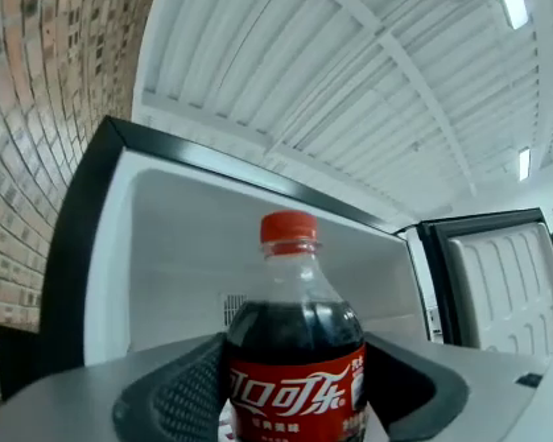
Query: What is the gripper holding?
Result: A cola bottle.
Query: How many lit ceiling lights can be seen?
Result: Two lit ceiling lights can be seen.
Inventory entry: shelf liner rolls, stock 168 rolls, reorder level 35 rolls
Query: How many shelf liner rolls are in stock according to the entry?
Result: There are 168 rolls in stock.
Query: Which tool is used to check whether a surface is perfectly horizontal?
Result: A spirit level.
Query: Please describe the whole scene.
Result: A gripper with dark pads has a bottle of cola with a red cap and red label between its fingers, in front of an open fridge or freezer with a white interior. A brick wall is on the left, and a white ridged ceiling with bright lights is overhead.
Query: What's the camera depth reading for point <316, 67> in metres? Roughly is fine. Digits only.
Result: 1.4
